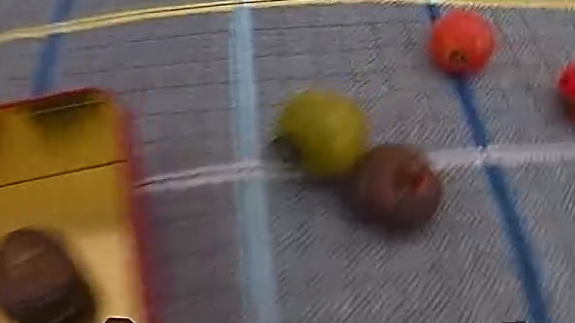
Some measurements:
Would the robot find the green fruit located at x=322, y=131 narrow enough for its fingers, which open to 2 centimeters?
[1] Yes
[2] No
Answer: 2
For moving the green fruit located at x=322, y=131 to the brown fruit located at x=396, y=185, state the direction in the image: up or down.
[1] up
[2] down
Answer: 2
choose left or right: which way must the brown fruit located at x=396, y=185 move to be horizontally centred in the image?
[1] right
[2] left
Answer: 2
